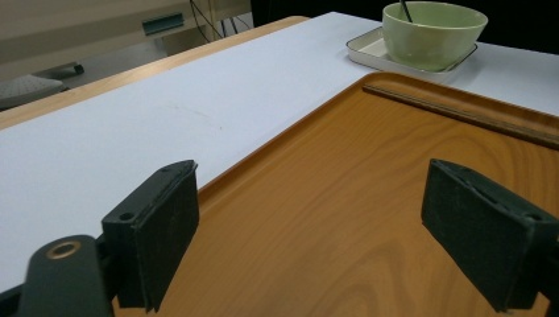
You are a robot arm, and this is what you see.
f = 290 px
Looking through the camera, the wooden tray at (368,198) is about 8.3 in away.
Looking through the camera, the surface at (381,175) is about 9.0 in away.
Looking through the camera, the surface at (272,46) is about 18.1 in away.
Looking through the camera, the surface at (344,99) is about 12.5 in away.
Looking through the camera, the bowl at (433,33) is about 12.6 in away.
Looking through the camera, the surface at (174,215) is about 3.1 in away.
